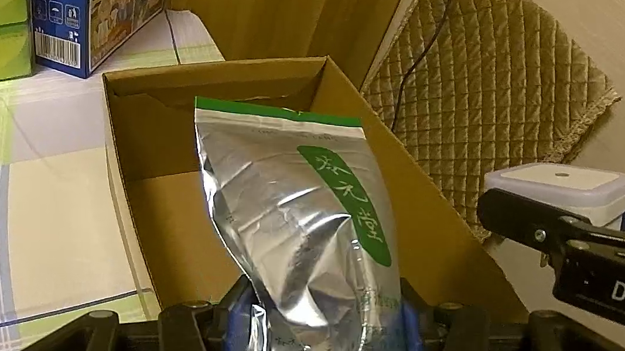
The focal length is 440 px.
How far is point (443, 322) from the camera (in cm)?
10.4
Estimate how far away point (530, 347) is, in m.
0.083
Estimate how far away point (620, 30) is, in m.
0.535
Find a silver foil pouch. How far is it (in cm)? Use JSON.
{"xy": [296, 195], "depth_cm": 13.7}
